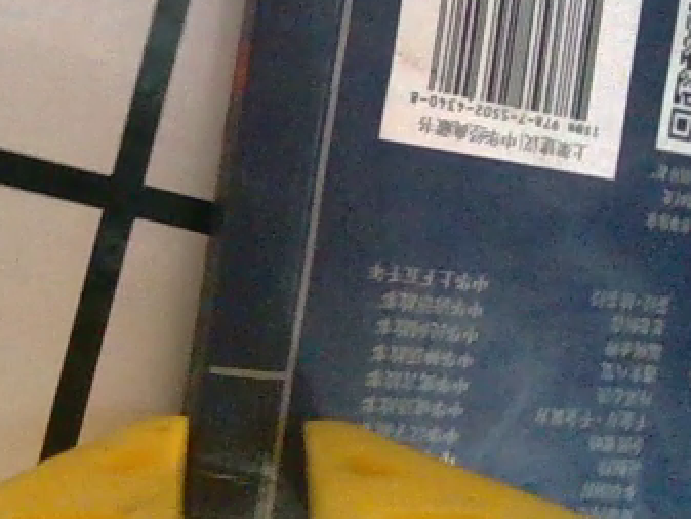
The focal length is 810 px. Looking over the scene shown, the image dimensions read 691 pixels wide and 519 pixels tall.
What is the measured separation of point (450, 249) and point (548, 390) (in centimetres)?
2.2

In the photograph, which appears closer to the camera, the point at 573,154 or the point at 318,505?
the point at 318,505

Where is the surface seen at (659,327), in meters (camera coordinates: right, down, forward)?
(0.039, 0.008, 0.111)

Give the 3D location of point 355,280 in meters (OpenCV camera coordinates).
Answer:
(0.001, 0.002, 0.094)

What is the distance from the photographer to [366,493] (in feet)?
0.255

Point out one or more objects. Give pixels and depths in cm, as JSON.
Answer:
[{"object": "book", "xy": [562, 392], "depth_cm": 10.6}]

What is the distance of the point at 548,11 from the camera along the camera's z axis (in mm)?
99

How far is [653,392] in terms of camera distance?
112 millimetres

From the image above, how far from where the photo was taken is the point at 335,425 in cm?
9.2

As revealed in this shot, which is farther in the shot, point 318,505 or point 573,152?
point 573,152

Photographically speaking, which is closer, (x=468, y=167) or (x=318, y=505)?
(x=318, y=505)

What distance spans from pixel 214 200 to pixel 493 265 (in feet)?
0.112

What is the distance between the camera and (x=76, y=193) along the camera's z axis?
87 millimetres

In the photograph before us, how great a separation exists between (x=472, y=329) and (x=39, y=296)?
0.165 feet

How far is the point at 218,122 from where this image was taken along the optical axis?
0.093 m

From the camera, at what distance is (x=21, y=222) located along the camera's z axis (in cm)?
8.5

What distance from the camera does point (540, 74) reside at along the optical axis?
0.100 metres
